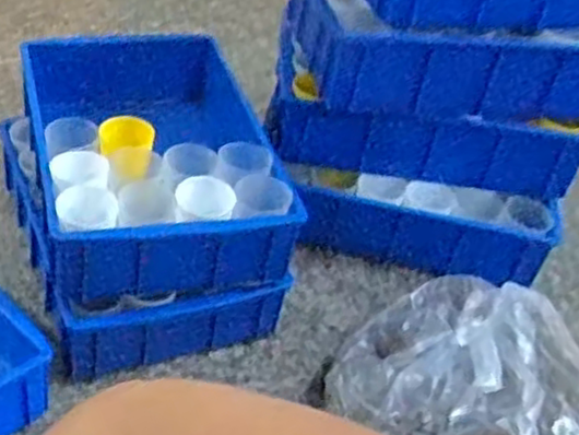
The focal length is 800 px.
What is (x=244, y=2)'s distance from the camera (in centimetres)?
171.0

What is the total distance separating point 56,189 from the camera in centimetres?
83.4

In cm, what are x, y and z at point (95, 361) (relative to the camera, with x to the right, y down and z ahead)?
(-21.4, 15.9, 85.9)

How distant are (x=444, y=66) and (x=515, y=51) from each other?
0.081 meters

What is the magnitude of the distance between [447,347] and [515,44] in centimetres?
37.3

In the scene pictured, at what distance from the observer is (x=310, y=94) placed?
3.486 feet

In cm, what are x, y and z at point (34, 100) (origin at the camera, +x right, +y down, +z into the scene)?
(-31.0, -14.3, 93.4)

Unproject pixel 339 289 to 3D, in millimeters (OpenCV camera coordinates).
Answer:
(63, 95, 1086)

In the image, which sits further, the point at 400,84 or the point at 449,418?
the point at 400,84

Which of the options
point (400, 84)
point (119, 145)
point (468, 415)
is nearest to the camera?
point (468, 415)

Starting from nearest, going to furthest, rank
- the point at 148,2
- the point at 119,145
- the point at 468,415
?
the point at 468,415 < the point at 119,145 < the point at 148,2

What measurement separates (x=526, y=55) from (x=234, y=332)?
0.480 metres

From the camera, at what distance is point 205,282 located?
874mm

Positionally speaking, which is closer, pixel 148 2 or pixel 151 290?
pixel 151 290

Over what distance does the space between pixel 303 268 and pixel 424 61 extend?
1.015 feet

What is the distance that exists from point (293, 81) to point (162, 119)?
20.0 cm

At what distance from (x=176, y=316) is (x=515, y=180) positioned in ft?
1.607

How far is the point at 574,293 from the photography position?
1130mm

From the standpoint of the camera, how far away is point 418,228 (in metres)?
1.101

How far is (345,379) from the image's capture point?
2.948 feet

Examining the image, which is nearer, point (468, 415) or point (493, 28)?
point (468, 415)

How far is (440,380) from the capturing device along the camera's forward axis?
84.6 centimetres

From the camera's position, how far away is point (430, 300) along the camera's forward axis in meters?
1.021
